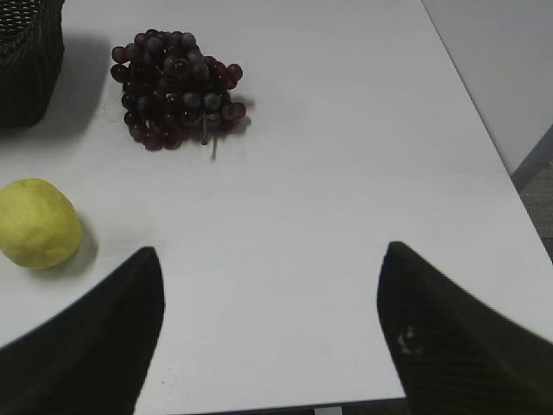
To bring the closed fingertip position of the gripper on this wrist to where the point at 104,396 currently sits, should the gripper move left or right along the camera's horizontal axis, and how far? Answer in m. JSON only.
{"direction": "left", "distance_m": 0.032}

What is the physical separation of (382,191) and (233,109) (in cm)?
17.0

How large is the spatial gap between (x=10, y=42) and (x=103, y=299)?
0.551 metres

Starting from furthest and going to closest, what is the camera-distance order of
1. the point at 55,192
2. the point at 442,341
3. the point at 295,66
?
the point at 295,66, the point at 55,192, the point at 442,341

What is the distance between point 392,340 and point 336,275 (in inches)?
9.82

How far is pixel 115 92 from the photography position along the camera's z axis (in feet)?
1.592

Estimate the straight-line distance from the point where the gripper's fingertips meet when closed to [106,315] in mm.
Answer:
50

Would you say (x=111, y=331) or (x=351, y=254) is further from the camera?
(x=351, y=254)

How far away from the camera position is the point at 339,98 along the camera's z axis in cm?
48.8

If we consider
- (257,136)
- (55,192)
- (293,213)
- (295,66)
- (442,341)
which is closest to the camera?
(442,341)

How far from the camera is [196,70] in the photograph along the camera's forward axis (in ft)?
1.336

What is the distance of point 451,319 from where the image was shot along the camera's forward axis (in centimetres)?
8.1

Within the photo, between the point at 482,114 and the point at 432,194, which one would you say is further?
the point at 482,114

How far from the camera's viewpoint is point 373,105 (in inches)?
18.99

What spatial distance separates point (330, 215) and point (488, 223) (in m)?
0.145

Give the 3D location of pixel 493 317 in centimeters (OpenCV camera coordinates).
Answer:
(4.1, 2.4, 8.2)

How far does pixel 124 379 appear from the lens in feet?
0.303

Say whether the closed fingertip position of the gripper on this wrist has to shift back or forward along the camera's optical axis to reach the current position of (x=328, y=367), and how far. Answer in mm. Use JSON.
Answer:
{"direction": "forward", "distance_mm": 194}

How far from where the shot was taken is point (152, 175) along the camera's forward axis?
41.6 cm

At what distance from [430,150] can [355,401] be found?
26.0 cm

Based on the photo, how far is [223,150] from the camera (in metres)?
0.438

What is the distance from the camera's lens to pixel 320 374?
0.312 metres

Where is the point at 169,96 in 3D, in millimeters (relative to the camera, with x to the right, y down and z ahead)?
(-107, -94, 418)

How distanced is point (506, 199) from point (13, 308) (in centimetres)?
44.2

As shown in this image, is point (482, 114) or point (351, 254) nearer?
point (351, 254)

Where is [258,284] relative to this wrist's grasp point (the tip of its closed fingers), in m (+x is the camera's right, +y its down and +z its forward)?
(-0.015, 0.051, 0.231)

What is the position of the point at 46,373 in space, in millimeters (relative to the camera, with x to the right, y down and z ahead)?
(-35, 28, 65)
